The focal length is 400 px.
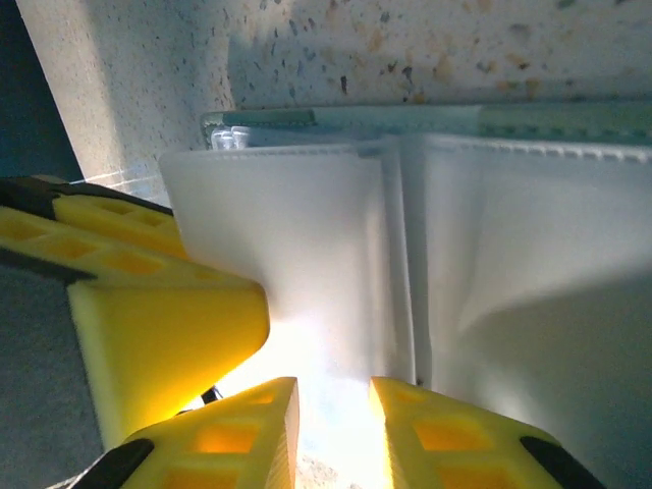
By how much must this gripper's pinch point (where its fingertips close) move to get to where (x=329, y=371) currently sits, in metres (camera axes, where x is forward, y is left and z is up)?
(0.007, 0.001, 0.004)

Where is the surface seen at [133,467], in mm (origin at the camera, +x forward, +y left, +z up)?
(56, 28, -31)

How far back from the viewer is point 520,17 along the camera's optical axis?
54 millimetres

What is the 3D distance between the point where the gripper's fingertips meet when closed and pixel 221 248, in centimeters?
4.5

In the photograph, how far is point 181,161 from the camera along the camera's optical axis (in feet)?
0.312

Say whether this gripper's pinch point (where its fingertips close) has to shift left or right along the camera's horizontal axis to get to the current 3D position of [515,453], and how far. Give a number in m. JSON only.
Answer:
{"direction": "right", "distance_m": 0.026}

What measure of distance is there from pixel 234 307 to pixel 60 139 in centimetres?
62.0

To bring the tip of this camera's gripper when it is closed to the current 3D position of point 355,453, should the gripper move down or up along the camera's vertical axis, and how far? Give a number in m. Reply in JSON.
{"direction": "down", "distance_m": 0.022}

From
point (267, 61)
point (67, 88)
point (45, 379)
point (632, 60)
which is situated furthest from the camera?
point (67, 88)

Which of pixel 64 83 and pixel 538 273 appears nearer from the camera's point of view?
pixel 538 273

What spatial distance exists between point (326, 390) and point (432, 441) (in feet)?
0.126

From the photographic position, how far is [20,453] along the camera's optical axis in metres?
0.072

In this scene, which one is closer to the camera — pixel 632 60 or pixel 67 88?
pixel 632 60

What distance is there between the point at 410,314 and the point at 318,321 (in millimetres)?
23

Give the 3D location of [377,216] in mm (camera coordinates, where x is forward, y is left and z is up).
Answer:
(75, -9, 6)

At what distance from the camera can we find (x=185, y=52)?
0.141 metres

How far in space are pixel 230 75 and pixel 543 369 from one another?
11.3 centimetres

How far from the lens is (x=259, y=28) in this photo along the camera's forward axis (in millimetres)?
102

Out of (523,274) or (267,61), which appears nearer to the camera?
(523,274)

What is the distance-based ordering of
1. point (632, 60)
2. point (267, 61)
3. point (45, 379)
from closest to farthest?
1. point (632, 60)
2. point (45, 379)
3. point (267, 61)

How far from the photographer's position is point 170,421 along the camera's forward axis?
0.069 m

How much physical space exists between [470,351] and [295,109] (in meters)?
0.069

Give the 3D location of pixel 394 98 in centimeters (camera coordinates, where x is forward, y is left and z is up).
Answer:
(7.6, -1.3, 2.9)

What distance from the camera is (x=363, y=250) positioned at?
0.260 feet

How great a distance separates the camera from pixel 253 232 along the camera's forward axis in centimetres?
9.2

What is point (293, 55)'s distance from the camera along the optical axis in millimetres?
95

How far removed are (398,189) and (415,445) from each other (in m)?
0.042
